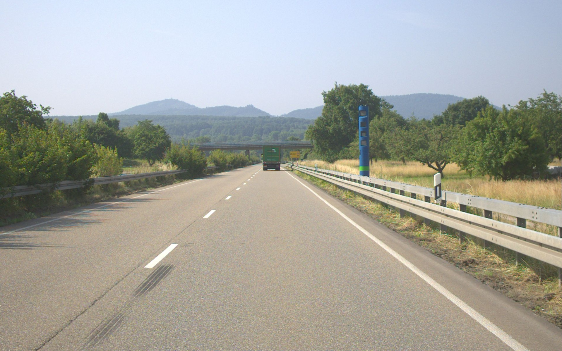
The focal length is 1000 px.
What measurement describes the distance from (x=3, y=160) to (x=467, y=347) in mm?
18629

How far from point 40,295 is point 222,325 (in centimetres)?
274

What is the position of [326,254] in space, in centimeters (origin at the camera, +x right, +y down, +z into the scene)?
(76, 133, 1620)

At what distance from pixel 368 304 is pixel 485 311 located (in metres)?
1.27

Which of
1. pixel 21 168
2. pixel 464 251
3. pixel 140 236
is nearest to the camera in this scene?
pixel 464 251

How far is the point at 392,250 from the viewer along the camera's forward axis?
17.0 m

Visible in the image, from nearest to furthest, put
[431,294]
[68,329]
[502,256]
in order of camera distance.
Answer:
[68,329]
[431,294]
[502,256]

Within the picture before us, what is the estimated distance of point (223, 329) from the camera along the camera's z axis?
29.5 ft

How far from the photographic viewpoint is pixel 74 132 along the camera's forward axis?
3599 cm

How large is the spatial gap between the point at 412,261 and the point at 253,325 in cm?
626

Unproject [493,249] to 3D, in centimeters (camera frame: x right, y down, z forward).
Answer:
(326, 117, 1526)

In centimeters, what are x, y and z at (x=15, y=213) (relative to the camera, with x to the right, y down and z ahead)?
(-728, 116, 2772)

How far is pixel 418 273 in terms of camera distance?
1354 centimetres

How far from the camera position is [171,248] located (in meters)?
17.1

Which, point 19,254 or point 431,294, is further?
point 19,254

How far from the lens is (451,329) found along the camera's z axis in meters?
9.12

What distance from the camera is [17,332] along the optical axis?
8.77 m

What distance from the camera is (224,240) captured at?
18.6 m

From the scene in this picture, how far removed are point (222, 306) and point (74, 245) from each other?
25.2 ft

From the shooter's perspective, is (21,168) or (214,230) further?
(21,168)

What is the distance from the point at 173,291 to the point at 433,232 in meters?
10.6

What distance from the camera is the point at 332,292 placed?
38.1 feet
